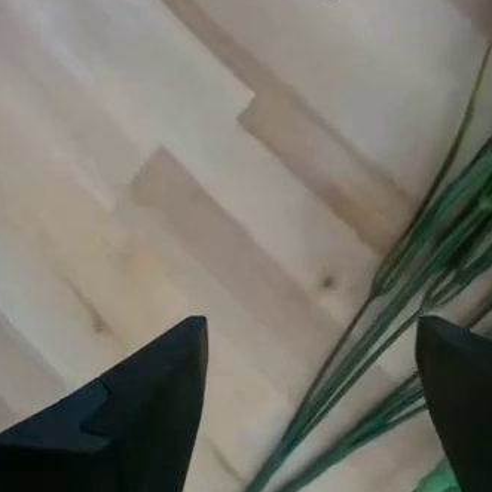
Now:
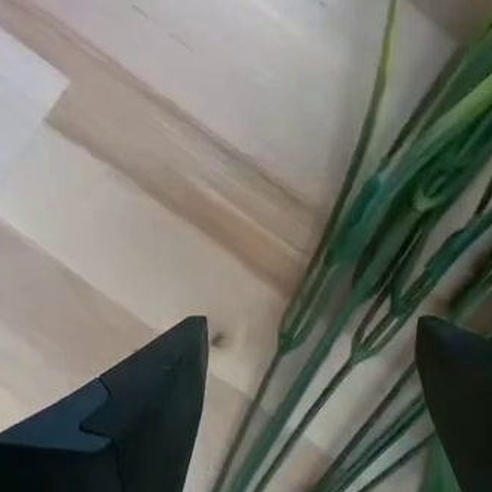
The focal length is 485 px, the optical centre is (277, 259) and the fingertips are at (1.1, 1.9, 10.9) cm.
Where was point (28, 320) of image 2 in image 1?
[207, 252]
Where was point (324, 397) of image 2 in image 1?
[396, 335]
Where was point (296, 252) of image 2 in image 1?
[394, 228]
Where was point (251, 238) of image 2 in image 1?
[365, 217]
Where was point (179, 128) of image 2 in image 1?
[324, 136]
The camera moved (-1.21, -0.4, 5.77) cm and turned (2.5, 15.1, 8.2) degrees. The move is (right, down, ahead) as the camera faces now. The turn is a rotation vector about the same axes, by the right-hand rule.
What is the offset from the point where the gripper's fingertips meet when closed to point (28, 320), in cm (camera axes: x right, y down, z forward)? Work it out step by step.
Match in image 1: (207, 252)
Lens distortion: small
Without the rotation = (207, 252) rotated by (-2.5, -15.1, -8.2) degrees = (70, 294)
Disparity in x = 70 - 28 = 42 px
Pixels from centre = 70 - 277 = -207 px
Depth = (focal length * move right - pixels from centre * move ahead) / disparity = (485 * (-1.21) - (-207) * 5.77) / 42 = (-586.85 - (-1194.39)) / 42 = 607.54 / 42 = 14.5 cm
Right of the camera = (x - centre x) * depth / focal length = (28 - 277) * 14.5 / 485 = -7.4 cm
Down from the camera = (y - centre y) * depth / focal length = (320 - 259) * 14.5 / 485 = 1.8 cm
Offset = (right, down, depth) - fingertips = (-7.4, 1.8, 14.5) - (1.1, 1.9, 10.9) = (-8.5, -0.1, 3.6) cm
Between the fingers? no
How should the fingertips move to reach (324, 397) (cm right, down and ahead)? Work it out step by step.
Match in image 1: (396, 335)
Lens distortion: small
Without the rotation = (396, 335) rotated by (-2.5, -15.1, -8.2) degrees = (277, 346)
Disparity in y = 346 - 397 = -51 px
Pixels from centre = 346 - 259 = 87 px
Depth = (focal length * move down - pixels from centre * move ahead) / disparity = (485 * (-0.4) - 87 * 5.77) / (-51) = (-194 - 501.99) / (-51) = -695.99 / (-51) = 13.6 cm
Right of the camera = (x - centre x) * depth / focal length = (324 - 277) * 13.6 / 485 = 1.3 cm
Down from the camera = (y - centre y) * depth / focal length = (397 - 259) * 13.6 / 485 = 3.9 cm
Offset = (right, down, depth) - fingertips = (1.3, 3.9, 13.6) - (1.1, 1.9, 10.9) = (0.2, 2.0, 2.7) cm
Between the fingers? no
